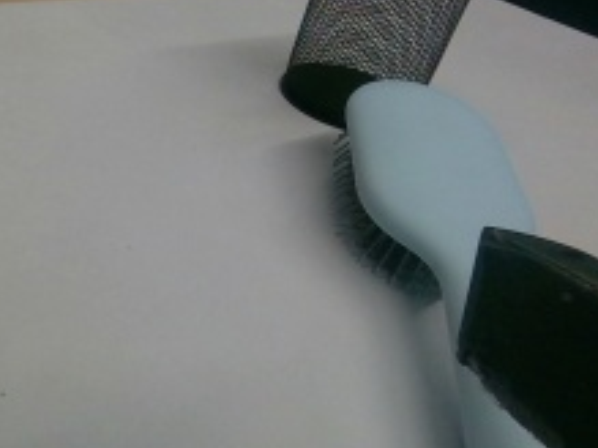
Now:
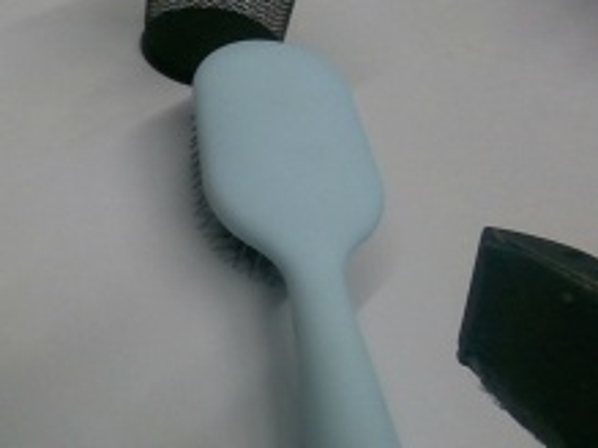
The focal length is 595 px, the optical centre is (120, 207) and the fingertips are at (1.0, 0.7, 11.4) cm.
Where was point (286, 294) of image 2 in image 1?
[437, 295]
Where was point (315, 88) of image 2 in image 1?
[465, 127]
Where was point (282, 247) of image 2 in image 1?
[436, 247]
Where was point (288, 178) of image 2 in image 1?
[444, 190]
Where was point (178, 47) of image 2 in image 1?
[320, 90]
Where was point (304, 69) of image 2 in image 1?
[454, 110]
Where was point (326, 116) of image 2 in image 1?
[477, 149]
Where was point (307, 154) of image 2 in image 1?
[461, 175]
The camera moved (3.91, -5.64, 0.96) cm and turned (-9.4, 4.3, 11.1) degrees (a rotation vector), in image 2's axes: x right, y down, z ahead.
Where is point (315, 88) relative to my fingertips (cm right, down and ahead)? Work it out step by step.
In image 1: (465, 127)
Lens distortion: small
With the camera's turn undone = (465, 127) rotated by (9.4, -4.3, -11.1) degrees = (391, -32)
Shift in y = -32 − 88 = -120 px
Pixels from centre = -32 − 207 = -239 px
Depth = (focal length × move down − pixels from centre × move ahead) ÷ shift = (595 × (-5.64) − (-239) × 0.96) ÷ (-120) = (-3355.8 − (-229.44)) ÷ (-120) = -3126.36 ÷ (-120) = 26.1 cm
Right of the camera = (x − centre x) × depth ÷ focal length = (315 − 120) × 26.1 ÷ 595 = 8.6 cm
Down from the camera = (y − centre y) × depth ÷ focal length = (88 − 207) × 26.1 ÷ 595 = -5.2 cm
From the fingertips = (right, down, depth) − fingertips = (8.6, -5.2, 26.1) − (1.0, 0.7, 11.4) = (7.6, -5.9, 14.7) cm
Would closing now pinch that exact spot? no
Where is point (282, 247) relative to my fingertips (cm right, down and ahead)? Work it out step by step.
In image 1: (436, 247)
Lens distortion: small
With the camera's turn undone = (436, 247) rotated by (9.4, -4.3, -11.1) degrees = (376, 94)
Shift in y = 94 − 247 = -153 px
Pixels from centre = 94 − 207 = -113 px
Depth = (focal length × move down − pixels from centre × move ahead) ÷ shift = (595 × (-5.64) − (-113) × 0.96) ÷ (-153) = (-3355.8 − (-108.48)) ÷ (-153) = -3247.32 ÷ (-153) = 21.2 cm
Right of the camera = (x − centre x) × depth ÷ focal length = (282 − 120) × 21.2 ÷ 595 = 5.8 cm
Down from the camera = (y − centre y) × depth ÷ focal length = (247 − 207) × 21.2 ÷ 595 = 1.4 cm
From the fingertips = (right, down, depth) − fingertips = (5.8, 1.4, 21.2) − (1.0, 0.7, 11.4) = (4.8, 0.7, 9.8) cm
Would closing now pinch that exact spot? no
